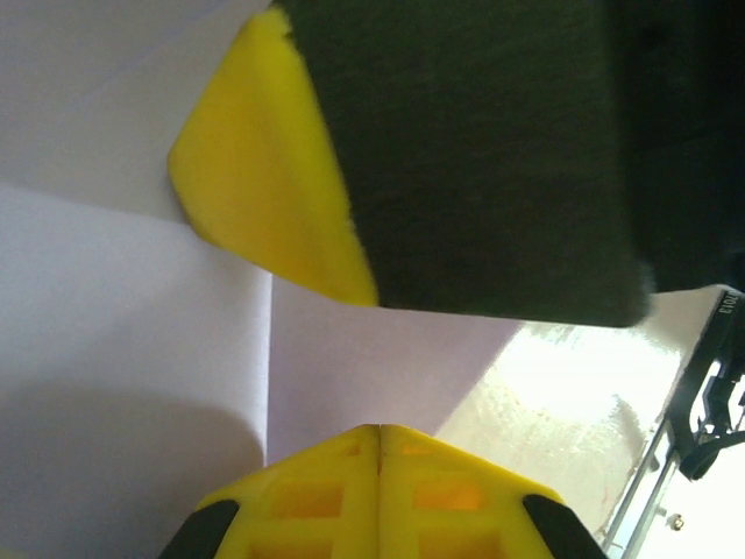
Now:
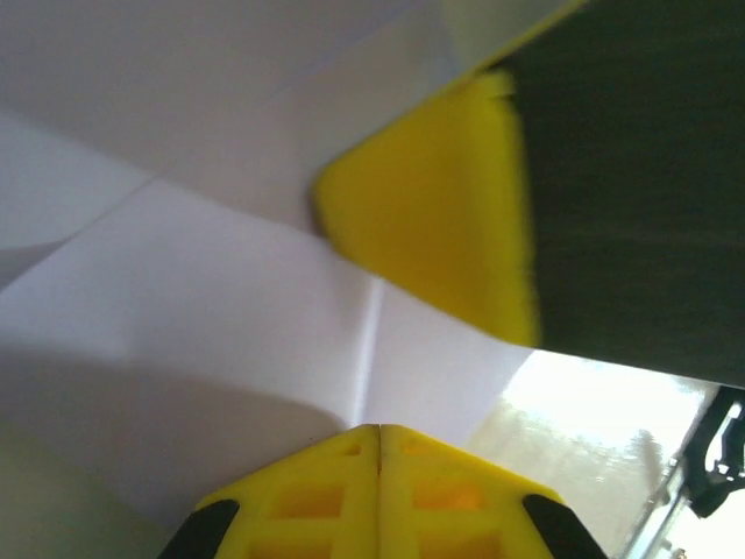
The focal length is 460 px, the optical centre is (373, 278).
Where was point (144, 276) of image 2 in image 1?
[14, 275]
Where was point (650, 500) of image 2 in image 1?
[634, 467]
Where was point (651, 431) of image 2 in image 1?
[623, 397]
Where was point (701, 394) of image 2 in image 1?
[677, 355]
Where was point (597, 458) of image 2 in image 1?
[569, 429]
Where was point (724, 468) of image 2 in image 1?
[710, 427]
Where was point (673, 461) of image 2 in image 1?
[655, 426]
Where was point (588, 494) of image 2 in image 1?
[564, 466]
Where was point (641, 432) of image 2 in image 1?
[616, 399]
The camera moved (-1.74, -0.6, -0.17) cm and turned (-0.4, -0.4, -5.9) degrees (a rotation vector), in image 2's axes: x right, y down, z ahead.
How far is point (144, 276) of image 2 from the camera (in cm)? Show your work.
Match in image 1: (14, 275)
Lens distortion: small
With the camera's turn undone = (14, 275) rotated by (0.4, 0.4, 5.9) degrees = (21, 235)
Parallax in x = 21 - 144 = -123 px
Pixels from centre = 21 - 373 = -352 px
Depth = (focal length × move right - pixels from centre × move ahead) / parallax = (460 × (-1.74) - (-352) × (-0.17)) / (-123) = (-800.4 - 59.84) / (-123) = -860.24 / (-123) = 7.0 cm
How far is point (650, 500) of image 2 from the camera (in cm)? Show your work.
Match in image 1: (634, 467)
Lens distortion: small
With the camera's turn undone = (634, 467) rotated by (0.4, 0.4, 5.9) degrees = (617, 490)
Parallax in x = 617 - 650 = -33 px
Pixels from centre = 617 - 373 = 244 px
Depth = (focal length × move right - pixels from centre × move ahead) / parallax = (460 × (-1.74) - 244 × (-0.17)) / (-33) = (-800.4 - (-41.48)) / (-33) = -758.92 / (-33) = 23.0 cm
